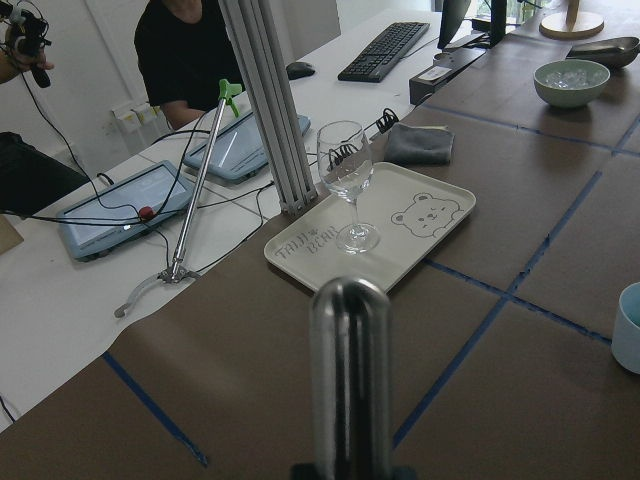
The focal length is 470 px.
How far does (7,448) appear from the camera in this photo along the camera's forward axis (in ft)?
1.906

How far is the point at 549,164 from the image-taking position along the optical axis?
2.608 ft

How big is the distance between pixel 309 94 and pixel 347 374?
4.533 ft

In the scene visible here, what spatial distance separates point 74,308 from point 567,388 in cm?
84.8

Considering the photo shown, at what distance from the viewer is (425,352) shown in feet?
1.884

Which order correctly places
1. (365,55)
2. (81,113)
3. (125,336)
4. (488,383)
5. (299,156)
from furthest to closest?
1. (81,113)
2. (365,55)
3. (299,156)
4. (125,336)
5. (488,383)

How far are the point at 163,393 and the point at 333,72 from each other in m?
1.193

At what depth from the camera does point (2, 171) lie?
1312 mm

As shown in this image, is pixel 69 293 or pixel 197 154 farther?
pixel 197 154

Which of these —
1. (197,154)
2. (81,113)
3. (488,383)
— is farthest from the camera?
(81,113)

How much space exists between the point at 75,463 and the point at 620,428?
1.985ft

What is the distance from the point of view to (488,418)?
1.643 feet

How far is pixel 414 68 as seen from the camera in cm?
140.4

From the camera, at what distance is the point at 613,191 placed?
71.7cm

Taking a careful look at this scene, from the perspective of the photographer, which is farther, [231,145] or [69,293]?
[231,145]

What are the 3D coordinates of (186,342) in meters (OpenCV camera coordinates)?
(-0.188, 0.140, 0.653)

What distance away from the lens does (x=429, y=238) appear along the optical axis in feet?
2.345

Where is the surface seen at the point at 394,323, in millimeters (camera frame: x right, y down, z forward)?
(98, 107, 614)

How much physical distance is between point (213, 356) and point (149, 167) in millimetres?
720

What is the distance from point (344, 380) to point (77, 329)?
882 millimetres

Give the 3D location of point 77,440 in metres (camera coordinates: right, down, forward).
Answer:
(-0.300, 0.244, 0.572)

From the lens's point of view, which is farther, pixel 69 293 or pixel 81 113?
pixel 81 113

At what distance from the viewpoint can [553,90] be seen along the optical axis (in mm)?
875
